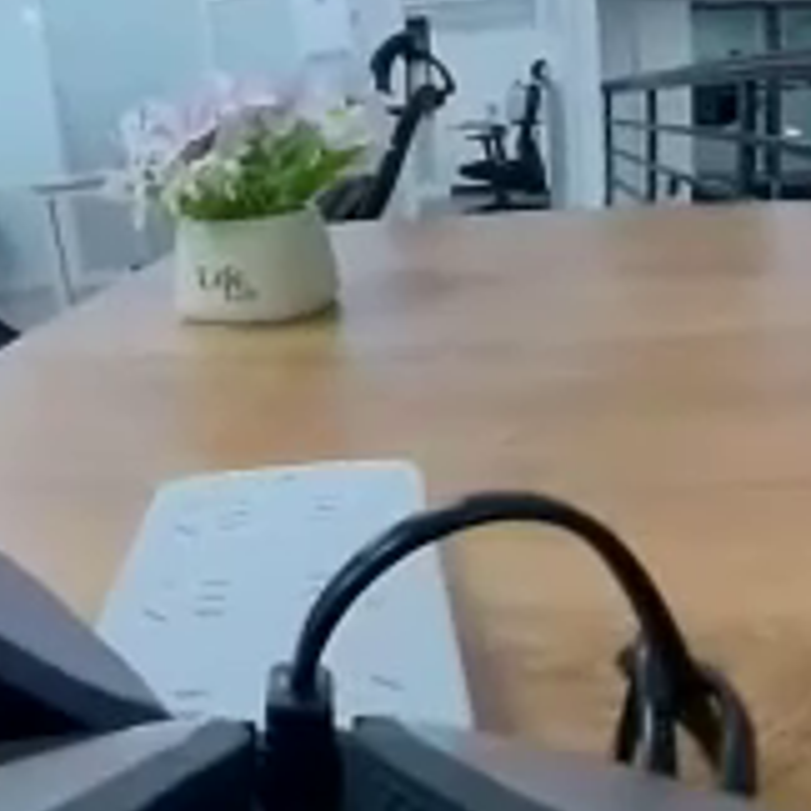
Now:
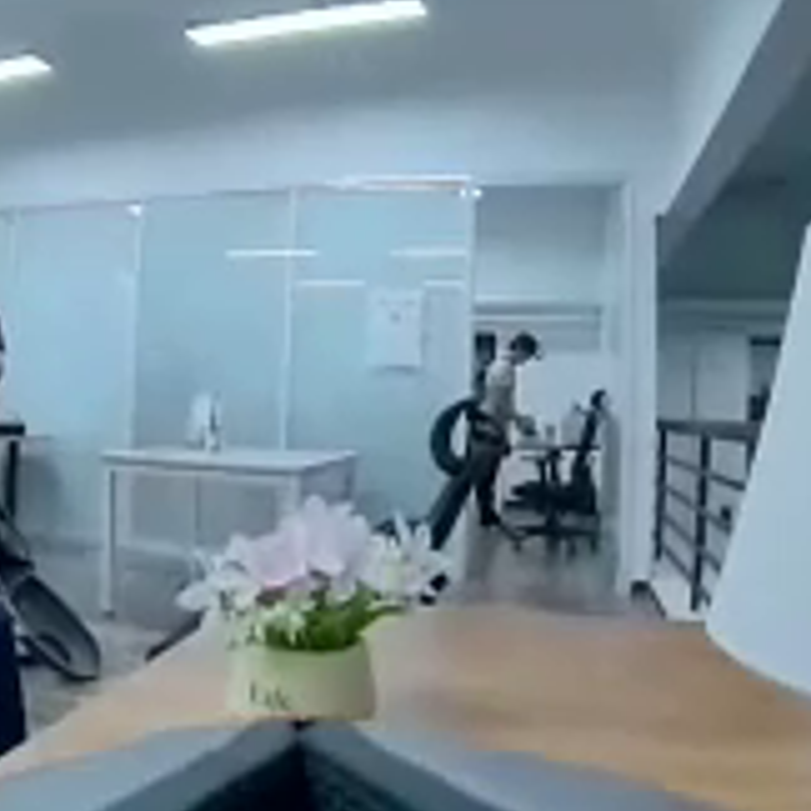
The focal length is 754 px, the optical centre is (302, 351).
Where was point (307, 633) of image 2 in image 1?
[248, 192]
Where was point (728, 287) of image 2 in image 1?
out of view
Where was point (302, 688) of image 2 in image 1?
[253, 261]
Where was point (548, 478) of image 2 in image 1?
[494, 155]
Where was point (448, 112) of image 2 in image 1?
out of view
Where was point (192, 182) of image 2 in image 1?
out of view
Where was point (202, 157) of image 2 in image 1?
out of view
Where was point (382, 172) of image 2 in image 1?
out of view
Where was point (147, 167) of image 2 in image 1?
out of view
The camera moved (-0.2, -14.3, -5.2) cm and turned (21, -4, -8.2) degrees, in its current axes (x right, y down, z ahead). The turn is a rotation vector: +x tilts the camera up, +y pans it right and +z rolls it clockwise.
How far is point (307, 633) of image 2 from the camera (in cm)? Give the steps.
In image 1: (248, 192)
Lens distortion: too large to triangulate
Estimated depth ~ 57.2 cm
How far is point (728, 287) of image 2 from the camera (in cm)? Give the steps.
In image 1: out of view, so can't triangulate
Estimated depth ~ 536.5 cm
